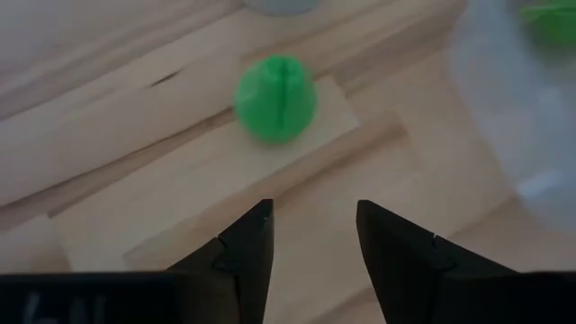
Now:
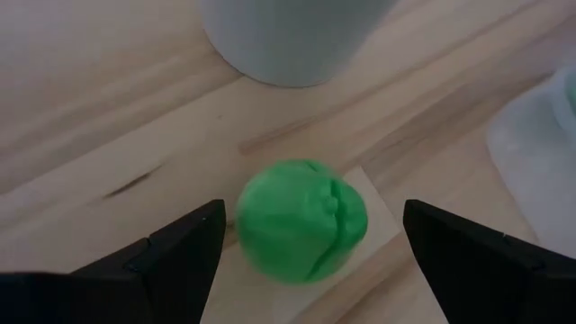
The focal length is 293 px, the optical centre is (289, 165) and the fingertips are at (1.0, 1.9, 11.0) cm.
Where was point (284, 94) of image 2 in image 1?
[276, 21]
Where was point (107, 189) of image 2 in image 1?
[151, 81]
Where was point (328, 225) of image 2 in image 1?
[274, 79]
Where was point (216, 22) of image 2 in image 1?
out of view
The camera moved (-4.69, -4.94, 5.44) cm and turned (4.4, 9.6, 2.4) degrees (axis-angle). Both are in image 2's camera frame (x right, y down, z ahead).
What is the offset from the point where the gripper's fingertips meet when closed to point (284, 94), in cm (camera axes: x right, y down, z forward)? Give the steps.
Match in image 1: (276, 21)
Lens distortion: small
Corrected for the turn = (276, 21) rotated by (-4.4, -9.6, -2.4) degrees = (222, 47)
Disparity in x = 222 − 284 = -62 px
Pixels from centre = 222 − 289 = -67 px
Depth = (focal length × move right − pixels from centre × move ahead) ÷ disparity = (293 × (-4.69) − (-67) × 5.44) ÷ (-62) = (-1374.17 − (-364.48)) ÷ (-62) = -1009.69 ÷ (-62) = 16.3 cm
Right of the camera = (x − centre x) × depth ÷ focal length = (284 − 289) × 16.3 ÷ 293 = -0.3 cm
Down from the camera = (y − centre y) × depth ÷ focal length = (94 − 165) × 16.3 ÷ 293 = -3.9 cm
From the fingertips = (right, down, depth) − fingertips = (-0.3, -3.9, 16.3) − (1.0, 1.9, 11.0) = (-1.3, -5.8, 5.3) cm
Between the fingers? no
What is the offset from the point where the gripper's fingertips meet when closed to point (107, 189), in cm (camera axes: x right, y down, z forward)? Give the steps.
Match in image 1: (151, 81)
Lens distortion: small
Corrected for the turn = (151, 81) rotated by (-4.4, -9.6, -2.4) degrees = (85, 105)
Disparity in y = 105 − 189 = -84 px
Pixels from centre = 105 − 165 = -60 px
Depth = (focal length × move down − pixels from centre × move ahead) ÷ disparity = (293 × (-4.94) − (-60) × 5.44) ÷ (-84) = (-1447.42 − (-326.4)) ÷ (-84) = -1121.02 ÷ (-84) = 13.3 cm
Right of the camera = (x − centre x) × depth ÷ focal length = (107 − 289) × 13.3 ÷ 293 = -8.3 cm
Down from the camera = (y − centre y) × depth ÷ focal length = (189 − 165) × 13.3 ÷ 293 = 1.1 cm
From the fingertips = (right, down, depth) − fingertips = (-8.3, 1.1, 13.3) − (1.0, 1.9, 11.0) = (-9.3, -0.8, 2.3) cm
Between the fingers? no
